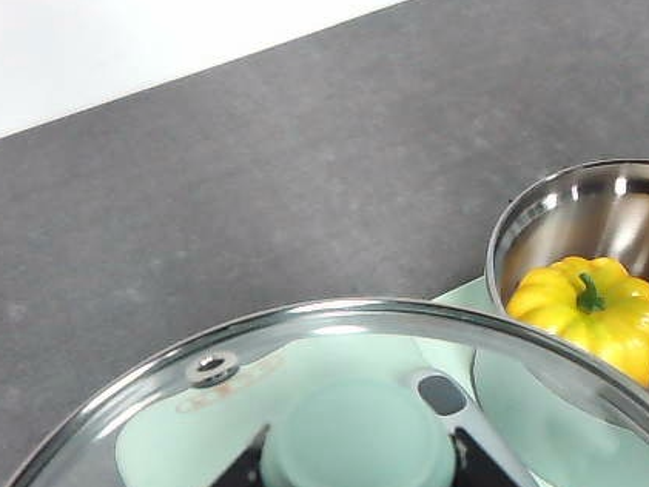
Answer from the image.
Which object has the greater depth, the spot at (541, 14) or the spot at (463, 329)? -> the spot at (541, 14)
Depth of the spot at (418, 373) from the viewer? A rough figure will do. Write numbers in words. -> one hundred seventy-seven millimetres
Depth to the spot at (3, 73), please. A rough figure will do. Write numbers in words. -> five hundred ninety-six millimetres
How far is the spot at (404, 88) from where the picture was taken? A rough figure will do. Write numbers in words. -> six hundred forty-four millimetres
